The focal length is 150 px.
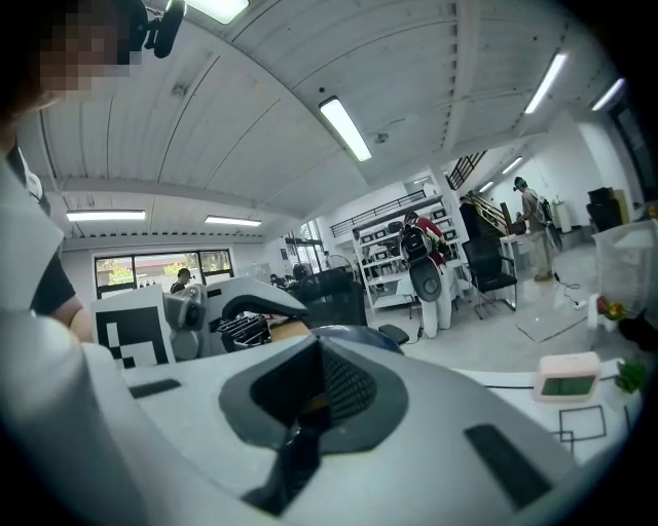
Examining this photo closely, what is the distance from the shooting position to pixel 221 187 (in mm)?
2135

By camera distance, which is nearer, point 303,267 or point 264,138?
point 264,138

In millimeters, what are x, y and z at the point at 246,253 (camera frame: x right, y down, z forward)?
(-2220, -275, 4418)

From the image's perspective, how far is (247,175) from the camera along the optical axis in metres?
2.09

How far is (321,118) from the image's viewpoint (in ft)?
4.66

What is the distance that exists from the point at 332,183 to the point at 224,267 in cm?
370.7

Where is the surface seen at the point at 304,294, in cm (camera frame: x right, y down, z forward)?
(-11.0, 22.9, 109.2)

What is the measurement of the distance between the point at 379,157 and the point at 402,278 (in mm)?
2223

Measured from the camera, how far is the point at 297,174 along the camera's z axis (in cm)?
244.6

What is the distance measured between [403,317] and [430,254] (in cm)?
135.3

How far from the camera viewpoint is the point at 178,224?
2560mm

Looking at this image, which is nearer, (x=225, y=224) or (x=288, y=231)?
(x=225, y=224)

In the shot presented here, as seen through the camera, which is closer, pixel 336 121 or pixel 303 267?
pixel 336 121

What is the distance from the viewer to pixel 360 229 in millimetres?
3301

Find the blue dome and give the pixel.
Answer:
(350, 333)

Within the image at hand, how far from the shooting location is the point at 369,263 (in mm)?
3123

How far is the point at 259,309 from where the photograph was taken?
174 mm

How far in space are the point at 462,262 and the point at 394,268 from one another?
160.9cm
